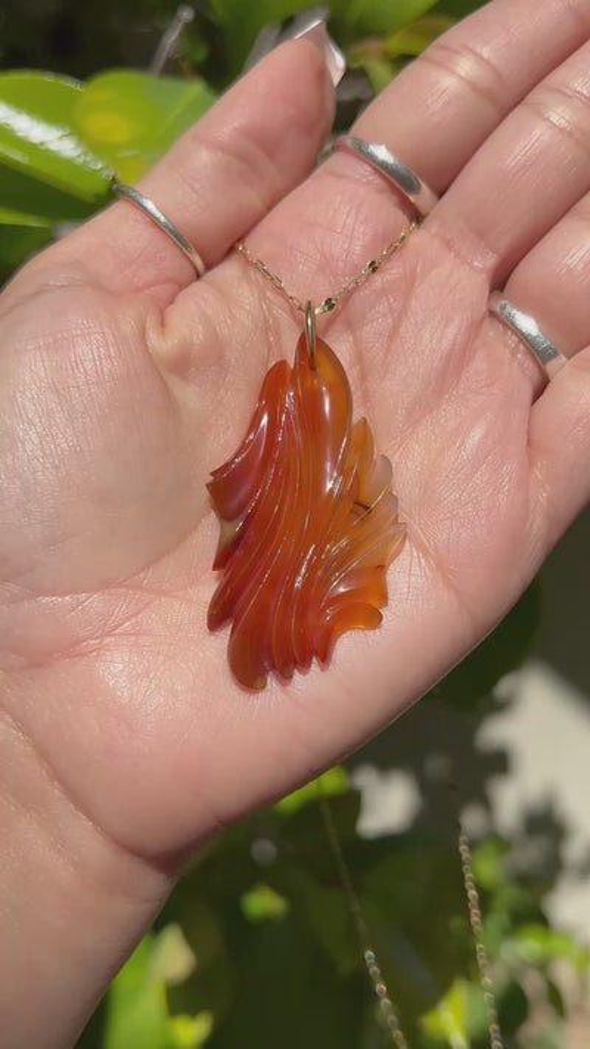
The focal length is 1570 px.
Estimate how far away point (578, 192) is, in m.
0.27
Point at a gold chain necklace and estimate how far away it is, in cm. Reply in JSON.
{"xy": [301, 511], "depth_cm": 25.5}
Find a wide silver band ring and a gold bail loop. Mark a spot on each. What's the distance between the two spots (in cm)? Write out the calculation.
Wide silver band ring: pixel (393, 171), depth ≈ 26.9 cm
Gold bail loop: pixel (310, 332), depth ≈ 25.5 cm
Offset in the image plane ≈ 3.2 cm
Depth offset = 26.9 − 25.5 = 1.4 cm
Straight-line distance = √(offset in the image plane² + depth offset²) = √(3.2² + 1.4²) = 3.5 cm
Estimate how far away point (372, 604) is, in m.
0.25
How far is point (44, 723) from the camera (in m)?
0.24
